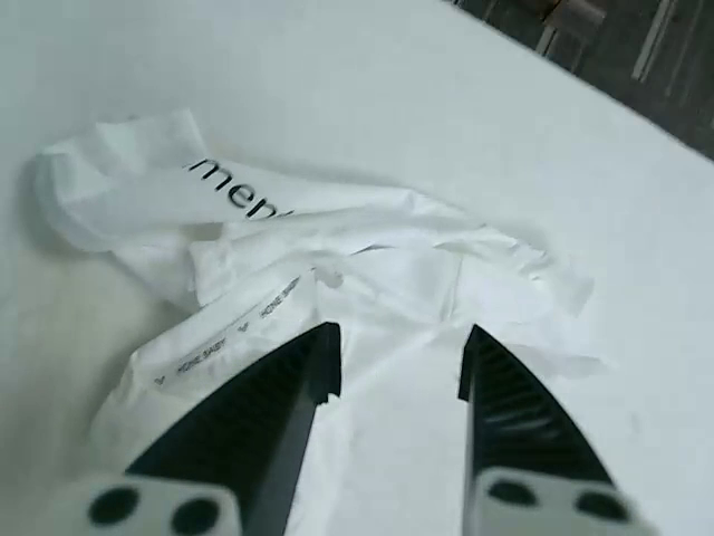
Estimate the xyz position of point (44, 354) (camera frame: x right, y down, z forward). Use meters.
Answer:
(-0.161, 0.043, 0.252)

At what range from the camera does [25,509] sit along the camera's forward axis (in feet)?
0.792

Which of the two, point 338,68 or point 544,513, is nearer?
point 544,513

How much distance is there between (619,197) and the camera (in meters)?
0.322

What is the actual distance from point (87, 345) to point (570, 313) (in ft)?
0.882

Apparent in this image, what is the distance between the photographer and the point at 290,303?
27.6 cm

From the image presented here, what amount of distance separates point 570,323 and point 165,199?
243 mm

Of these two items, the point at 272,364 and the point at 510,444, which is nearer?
the point at 510,444

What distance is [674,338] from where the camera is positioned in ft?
1.030

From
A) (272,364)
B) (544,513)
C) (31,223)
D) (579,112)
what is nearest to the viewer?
(544,513)

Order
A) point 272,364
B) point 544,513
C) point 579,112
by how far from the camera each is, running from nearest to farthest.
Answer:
point 544,513 → point 272,364 → point 579,112

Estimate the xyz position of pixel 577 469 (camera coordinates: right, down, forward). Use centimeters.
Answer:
(3.5, 3.3, 8.4)

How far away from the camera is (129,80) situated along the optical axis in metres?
0.279

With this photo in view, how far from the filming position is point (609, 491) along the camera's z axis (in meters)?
0.077

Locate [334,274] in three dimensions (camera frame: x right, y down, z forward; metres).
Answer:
(-0.018, 0.003, 0.282)

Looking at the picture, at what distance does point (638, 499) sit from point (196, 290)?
280 mm

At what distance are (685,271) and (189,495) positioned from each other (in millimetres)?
339

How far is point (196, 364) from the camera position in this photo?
26.2 centimetres

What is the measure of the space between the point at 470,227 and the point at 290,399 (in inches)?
8.54

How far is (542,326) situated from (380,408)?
4.25 inches

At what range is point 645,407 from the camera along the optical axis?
30.4 centimetres

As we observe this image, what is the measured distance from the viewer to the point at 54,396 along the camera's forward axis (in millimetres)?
250
